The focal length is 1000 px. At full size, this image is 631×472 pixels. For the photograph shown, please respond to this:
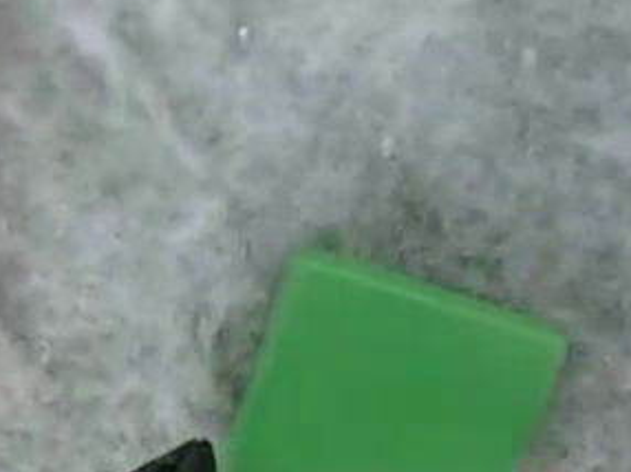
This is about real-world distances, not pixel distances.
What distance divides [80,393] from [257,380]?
0.023m

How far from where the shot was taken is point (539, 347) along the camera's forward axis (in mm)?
125

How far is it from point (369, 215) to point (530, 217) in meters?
0.020

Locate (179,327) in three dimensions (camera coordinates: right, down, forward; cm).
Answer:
(-1.7, 1.2, 12.6)

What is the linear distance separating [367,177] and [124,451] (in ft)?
0.157

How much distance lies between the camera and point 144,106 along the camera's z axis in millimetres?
119

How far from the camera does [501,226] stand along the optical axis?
12.6 cm

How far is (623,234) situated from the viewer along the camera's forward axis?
0.128 meters

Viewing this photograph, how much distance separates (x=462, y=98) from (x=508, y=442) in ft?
0.143

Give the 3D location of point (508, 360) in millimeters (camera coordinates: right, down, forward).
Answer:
(24, 16, 126)

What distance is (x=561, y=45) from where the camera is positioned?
121 millimetres

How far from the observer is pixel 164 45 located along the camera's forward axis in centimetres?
11.8

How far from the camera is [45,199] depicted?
12.1cm

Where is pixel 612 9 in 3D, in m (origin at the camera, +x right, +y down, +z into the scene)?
(0.034, -0.026, 0.121)

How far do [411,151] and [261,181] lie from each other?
0.061 feet

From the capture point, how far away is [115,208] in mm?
122

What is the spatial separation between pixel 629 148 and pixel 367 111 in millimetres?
32

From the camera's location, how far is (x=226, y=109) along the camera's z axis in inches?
4.72
